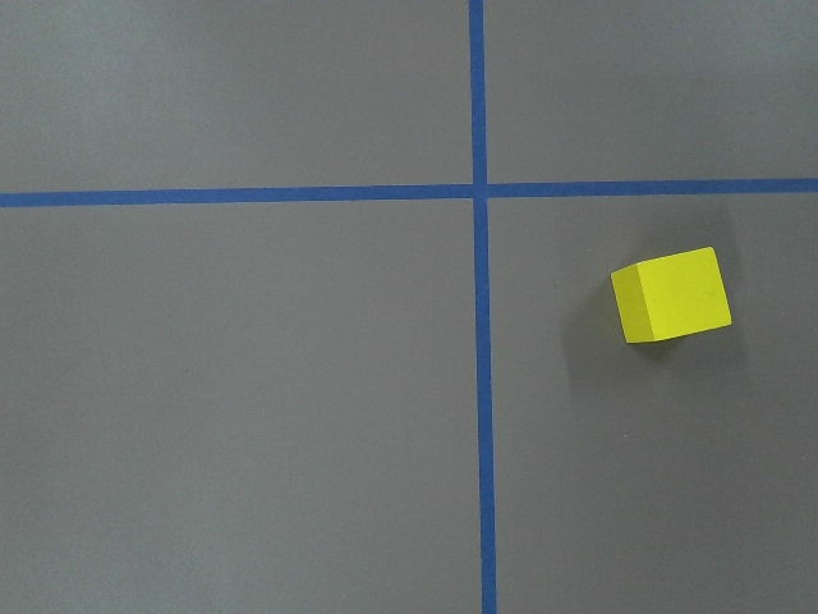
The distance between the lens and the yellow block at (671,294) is 0.365 meters.
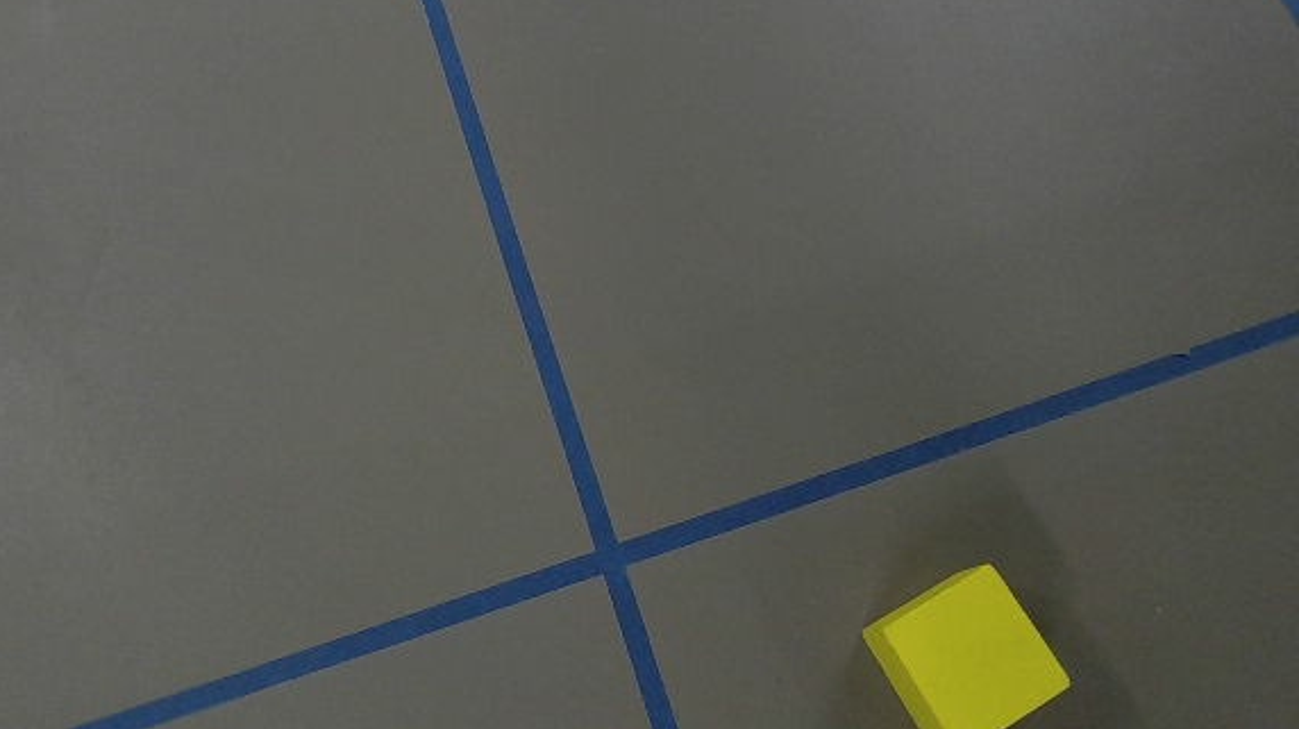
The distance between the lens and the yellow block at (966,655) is 0.390 meters.
